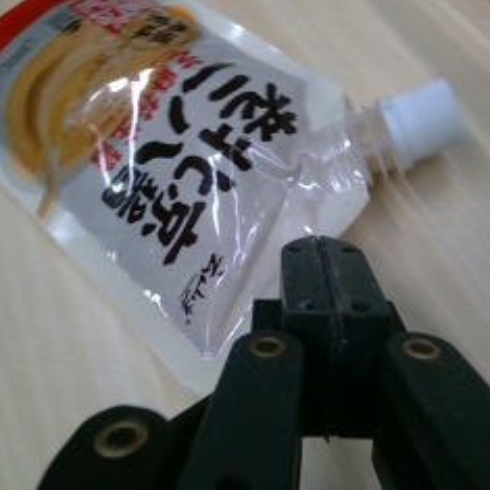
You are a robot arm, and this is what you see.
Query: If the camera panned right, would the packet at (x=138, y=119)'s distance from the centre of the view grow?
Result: yes
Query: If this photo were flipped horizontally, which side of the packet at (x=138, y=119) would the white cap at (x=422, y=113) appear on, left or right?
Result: left
